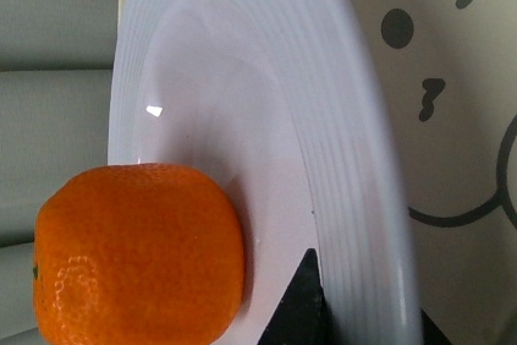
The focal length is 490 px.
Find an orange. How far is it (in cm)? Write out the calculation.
Position in the image: (139, 268)
Edge pixels: (34, 266), (243, 266)
Size in pixels = 243 - 34 = 209 px
Real size ~ 6.3 cm
Distance = focal length * real size / size in pixels = 490 * 6.3 / 209 = 14.8 cm
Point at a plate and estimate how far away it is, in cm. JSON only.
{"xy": [245, 81], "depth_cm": 15.1}
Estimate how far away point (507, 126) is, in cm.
8.0
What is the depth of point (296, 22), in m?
0.085
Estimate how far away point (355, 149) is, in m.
0.070
